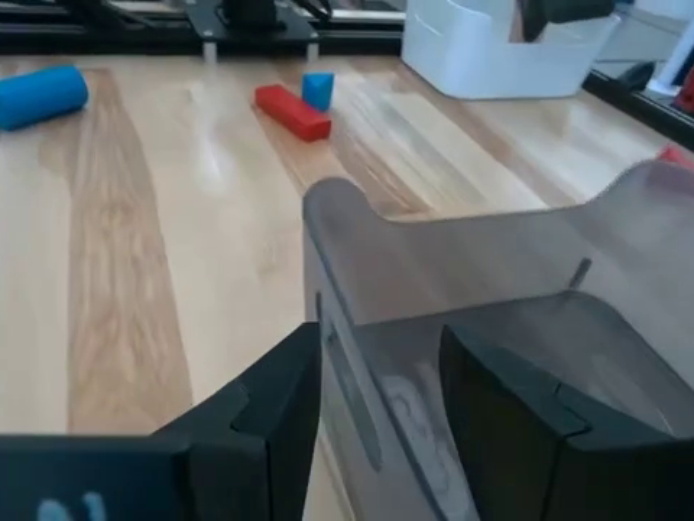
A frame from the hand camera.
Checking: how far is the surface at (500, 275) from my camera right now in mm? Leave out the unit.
240
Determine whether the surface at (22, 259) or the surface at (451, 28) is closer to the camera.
surface at (22, 259)
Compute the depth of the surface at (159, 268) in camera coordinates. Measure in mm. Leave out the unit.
238
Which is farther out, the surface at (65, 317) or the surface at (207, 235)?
surface at (207, 235)
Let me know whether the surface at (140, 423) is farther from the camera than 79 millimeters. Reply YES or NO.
YES.
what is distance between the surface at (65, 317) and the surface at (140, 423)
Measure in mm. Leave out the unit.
68
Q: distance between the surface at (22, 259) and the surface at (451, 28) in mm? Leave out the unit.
400
